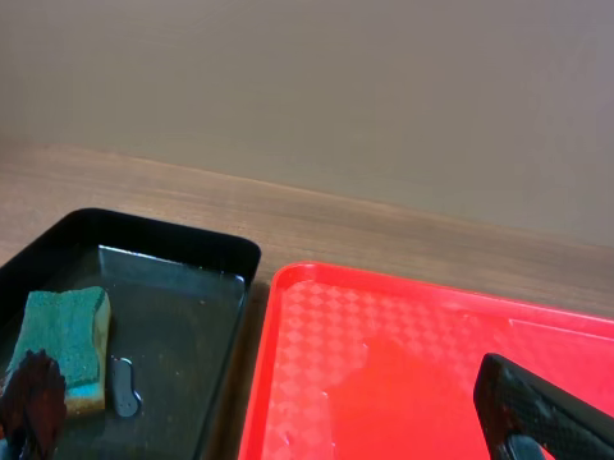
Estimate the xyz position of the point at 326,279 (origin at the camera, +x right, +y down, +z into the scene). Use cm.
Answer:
(1.9, 4.9, 42.1)

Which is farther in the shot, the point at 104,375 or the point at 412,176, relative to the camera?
the point at 412,176

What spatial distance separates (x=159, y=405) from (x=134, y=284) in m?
0.132

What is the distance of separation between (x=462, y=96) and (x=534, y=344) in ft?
1.043

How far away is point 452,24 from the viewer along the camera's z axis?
0.514m

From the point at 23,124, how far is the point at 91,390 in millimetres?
531

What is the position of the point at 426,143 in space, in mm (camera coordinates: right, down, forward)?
(163, -119, 587)

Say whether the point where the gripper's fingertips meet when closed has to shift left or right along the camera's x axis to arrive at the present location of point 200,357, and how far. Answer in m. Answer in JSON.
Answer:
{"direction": "left", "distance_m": 0.071}

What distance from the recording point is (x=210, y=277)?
0.392 meters

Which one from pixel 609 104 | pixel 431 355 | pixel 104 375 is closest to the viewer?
pixel 104 375

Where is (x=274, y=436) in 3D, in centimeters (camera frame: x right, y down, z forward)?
(-2.1, 13.3, 26.4)

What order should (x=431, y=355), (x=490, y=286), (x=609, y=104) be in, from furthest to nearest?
1. (x=609, y=104)
2. (x=490, y=286)
3. (x=431, y=355)

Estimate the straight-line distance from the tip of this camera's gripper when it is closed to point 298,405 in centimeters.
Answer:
21.3

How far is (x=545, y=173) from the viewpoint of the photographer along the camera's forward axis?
0.603 m

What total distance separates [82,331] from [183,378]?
7.7cm

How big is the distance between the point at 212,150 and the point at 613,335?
1.710ft

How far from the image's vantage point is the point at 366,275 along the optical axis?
423 millimetres

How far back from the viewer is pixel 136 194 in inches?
20.21

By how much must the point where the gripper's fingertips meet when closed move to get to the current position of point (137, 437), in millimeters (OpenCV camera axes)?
(-94, 93, 149)

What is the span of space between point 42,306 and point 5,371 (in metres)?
0.048

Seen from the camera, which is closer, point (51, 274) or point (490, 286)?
point (51, 274)

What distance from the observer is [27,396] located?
7.7 centimetres

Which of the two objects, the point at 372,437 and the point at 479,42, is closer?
the point at 372,437

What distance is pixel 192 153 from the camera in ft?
1.993

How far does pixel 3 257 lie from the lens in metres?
0.362

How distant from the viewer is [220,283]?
39.0 cm

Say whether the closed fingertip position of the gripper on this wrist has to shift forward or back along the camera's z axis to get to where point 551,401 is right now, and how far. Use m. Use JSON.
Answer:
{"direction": "back", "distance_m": 0.020}
